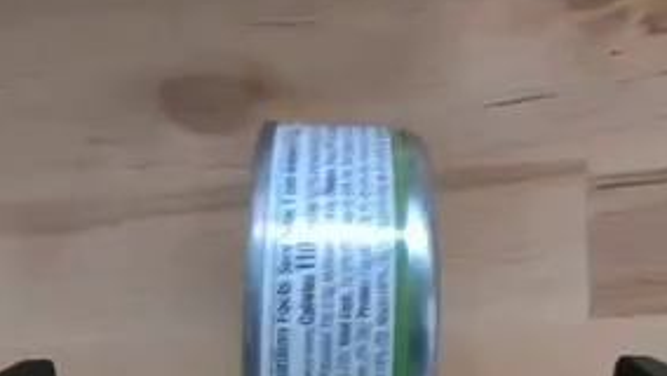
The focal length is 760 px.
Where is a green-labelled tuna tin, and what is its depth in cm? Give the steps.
Location: (339, 309)
Endpoints: (244, 313), (434, 319)
Size in pixels = sqrt((434 - 244)^2 + (319 - 313)^2) = 190 px
Actual size: about 3.4 cm
Depth = focal length * actual size / size in pixels = 760 * 3.4 / 190 = 13.6 cm
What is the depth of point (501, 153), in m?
0.209
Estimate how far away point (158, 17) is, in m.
0.213
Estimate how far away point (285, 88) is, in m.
0.212
